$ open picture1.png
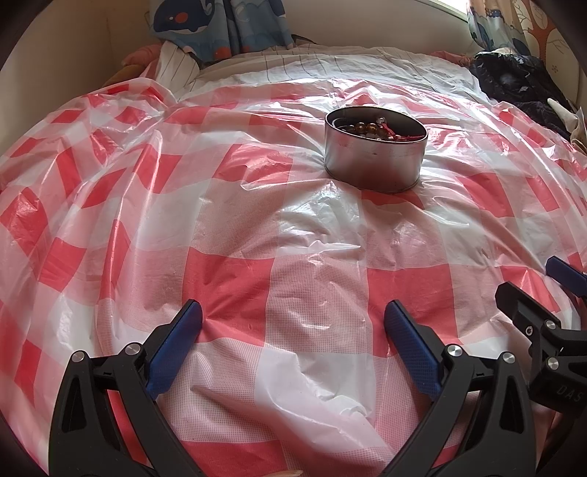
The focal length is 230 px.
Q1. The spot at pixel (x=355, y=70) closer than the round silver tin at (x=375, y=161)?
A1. no

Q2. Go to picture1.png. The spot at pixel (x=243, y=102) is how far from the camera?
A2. ~13.1 in

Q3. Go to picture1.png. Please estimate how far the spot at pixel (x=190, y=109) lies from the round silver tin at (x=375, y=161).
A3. ~9.4 in

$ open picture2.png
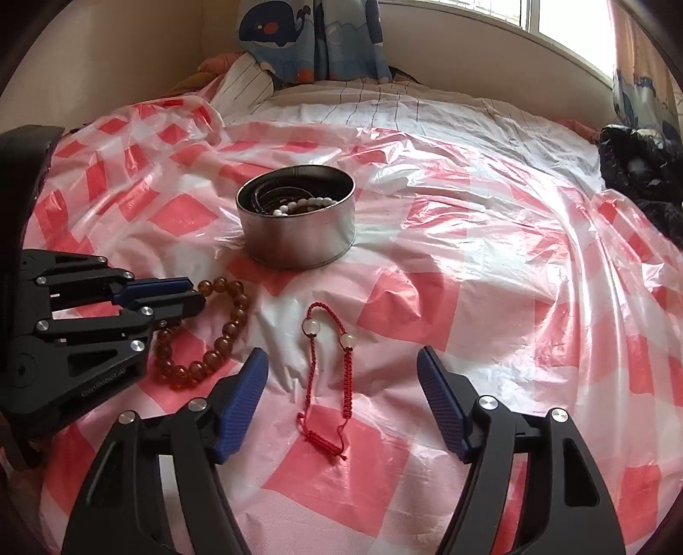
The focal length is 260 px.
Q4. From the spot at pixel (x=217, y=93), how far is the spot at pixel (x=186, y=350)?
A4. ~26.6 in

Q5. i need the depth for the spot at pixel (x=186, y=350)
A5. ~5.8 in

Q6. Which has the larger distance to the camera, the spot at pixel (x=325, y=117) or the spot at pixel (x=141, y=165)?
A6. the spot at pixel (x=325, y=117)

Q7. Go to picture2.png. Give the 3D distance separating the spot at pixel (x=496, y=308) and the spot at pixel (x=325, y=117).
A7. ~22.8 in

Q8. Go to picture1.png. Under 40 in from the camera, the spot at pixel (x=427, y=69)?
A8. yes

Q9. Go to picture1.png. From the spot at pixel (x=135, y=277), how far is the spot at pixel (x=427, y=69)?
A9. ~38.2 in

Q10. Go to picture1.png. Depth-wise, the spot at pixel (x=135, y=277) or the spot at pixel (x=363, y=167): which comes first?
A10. the spot at pixel (x=135, y=277)

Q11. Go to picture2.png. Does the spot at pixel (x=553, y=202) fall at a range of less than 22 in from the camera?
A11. yes

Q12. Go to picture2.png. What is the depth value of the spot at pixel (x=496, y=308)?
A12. ~5.9 in

